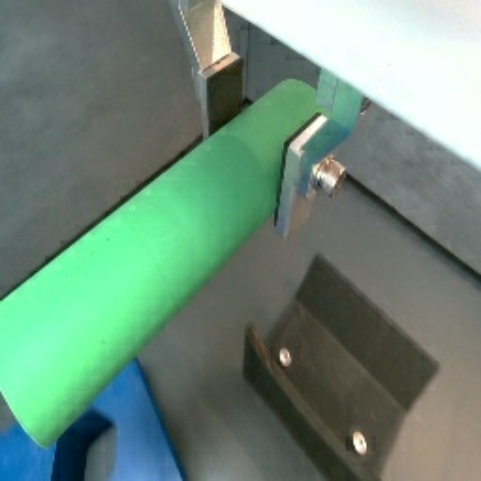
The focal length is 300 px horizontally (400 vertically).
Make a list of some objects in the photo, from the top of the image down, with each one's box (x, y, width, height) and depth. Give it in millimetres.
black metal bracket: [244, 257, 194, 224]; 257 mm
blue plastic part: [0, 361, 184, 120]; 193 mm

